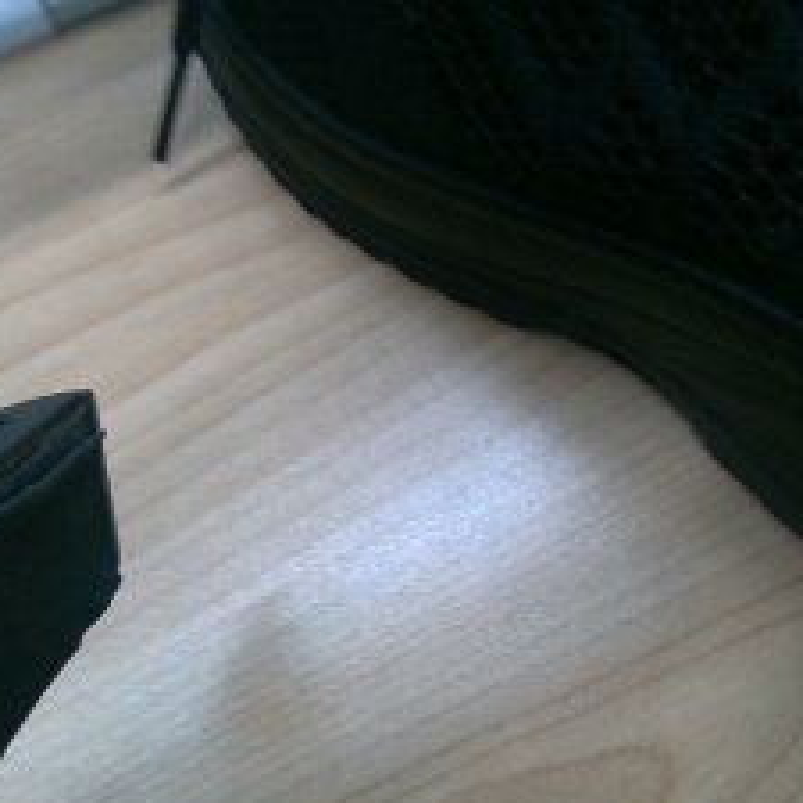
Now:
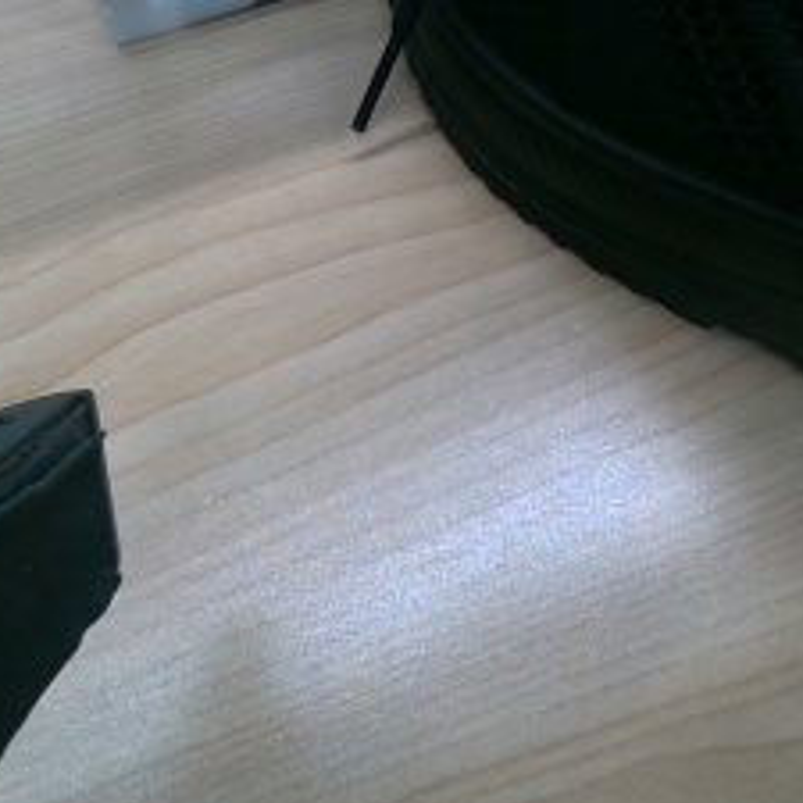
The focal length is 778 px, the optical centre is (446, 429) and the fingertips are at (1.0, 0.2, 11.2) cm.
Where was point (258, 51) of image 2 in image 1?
[64, 83]
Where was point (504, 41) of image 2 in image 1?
[279, 56]
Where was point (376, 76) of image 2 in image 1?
[167, 103]
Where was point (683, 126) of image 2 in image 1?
[447, 133]
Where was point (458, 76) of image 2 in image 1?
[248, 94]
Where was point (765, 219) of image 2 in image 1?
[538, 222]
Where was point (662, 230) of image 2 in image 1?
[456, 237]
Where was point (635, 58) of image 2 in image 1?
[391, 67]
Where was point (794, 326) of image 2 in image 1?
[596, 322]
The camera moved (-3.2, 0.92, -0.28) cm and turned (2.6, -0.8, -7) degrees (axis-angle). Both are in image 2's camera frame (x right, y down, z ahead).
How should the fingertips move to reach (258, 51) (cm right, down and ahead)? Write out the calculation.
In image 1: (64, 83)
Lens distortion: small
Corrected for the turn = (64, 83) rotated by (-2.6, 0.8, 7) degrees = (126, 85)
Parallax in x = 126 - 258 = -132 px
Pixels from centre = 126 - 446 = -320 px
Depth = (focal length * move right - pixels from centre * move ahead) / parallax = (778 * (-3.2) - (-320) * (-0.28)) / (-132) = (-2489.6 - 89.6) / (-132) = -2579.2 / (-132) = 19.5 cm
Right of the camera = (x - centre x) * depth / focal length = (258 - 446) * 19.5 / 778 = -4.7 cm
Down from the camera = (y - centre y) * depth / focal length = (51 - 429) * 19.5 / 778 = -9.5 cm
From the fingertips = (right, down, depth) - fingertips = (-4.7, -9.5, 19.5) - (1.0, 0.2, 11.2) = (-5.7, -9.7, 8.3) cm
Between the fingers? no
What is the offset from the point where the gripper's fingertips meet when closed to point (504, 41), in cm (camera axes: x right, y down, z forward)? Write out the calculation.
In image 1: (279, 56)
Lens distortion: small
Corrected for the turn = (279, 56) rotated by (-2.6, 0.8, 7) degrees = (337, 83)
Parallax in x = 337 - 504 = -167 px
Pixels from centre = 337 - 446 = -109 px
Depth = (focal length * move right - pixels from centre * move ahead) / parallax = (778 * (-3.2) - (-109) * (-0.28)) / (-167) = (-2489.6 - 30.52) / (-167) = -2520.12 / (-167) = 15.1 cm
Right of the camera = (x - centre x) * depth / focal length = (504 - 446) * 15.1 / 778 = 1.1 cm
Down from the camera = (y - centre y) * depth / focal length = (41 - 429) * 15.1 / 778 = -7.5 cm
From the fingertips = (right, down, depth) - fingertips = (1.1, -7.5, 15.1) - (1.0, 0.2, 11.2) = (0.1, -7.7, 3.9) cm
Between the fingers? no
